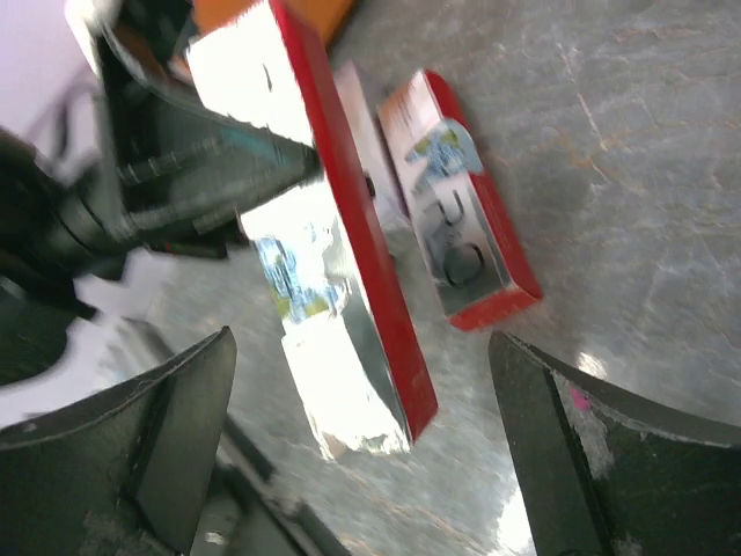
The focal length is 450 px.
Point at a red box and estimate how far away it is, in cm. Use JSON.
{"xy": [484, 283], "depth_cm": 25.2}
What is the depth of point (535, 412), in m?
0.110
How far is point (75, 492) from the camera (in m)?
0.068
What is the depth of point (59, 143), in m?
0.542
